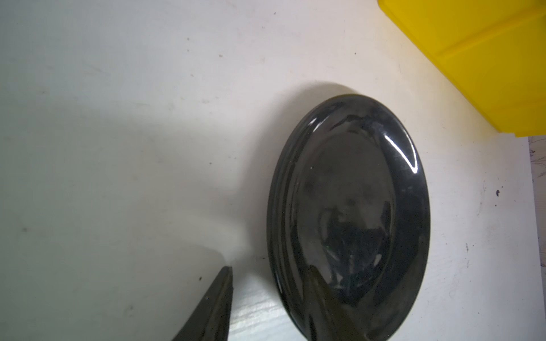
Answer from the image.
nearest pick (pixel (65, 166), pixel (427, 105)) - pixel (65, 166)
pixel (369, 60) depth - 164 millimeters
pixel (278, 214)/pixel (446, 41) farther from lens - pixel (446, 41)
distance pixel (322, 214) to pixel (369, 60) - 133 millimeters
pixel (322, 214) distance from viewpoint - 116 millimeters
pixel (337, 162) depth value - 121 millimeters
